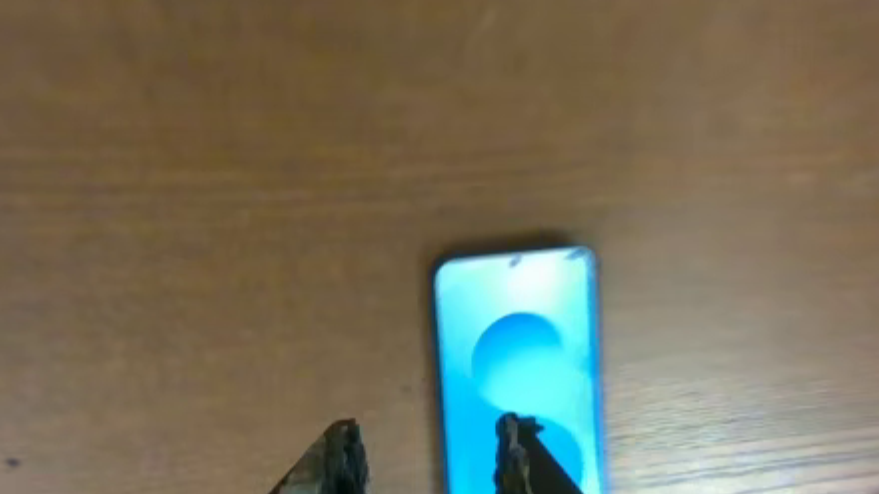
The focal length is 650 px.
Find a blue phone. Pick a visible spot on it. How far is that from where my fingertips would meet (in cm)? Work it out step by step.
Where the fingertips would meet: pixel (438, 457), depth: about 9.5 cm
Blue phone: pixel (516, 303), depth: about 28.6 cm
Forward = object depth - fingertip depth = 28.6 - 9.5 = 19.1 cm
Right of the fingertips: about 3.2 cm
Down from the fingertips: about -0.1 cm
Distance = sqrt(forward^2 + right^2 + down^2) = sqrt(19.1^2 + 3.2^2 + (-0.1)^2) = 19.4 cm
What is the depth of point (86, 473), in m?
0.26
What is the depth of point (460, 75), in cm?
28.4
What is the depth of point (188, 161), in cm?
25.9
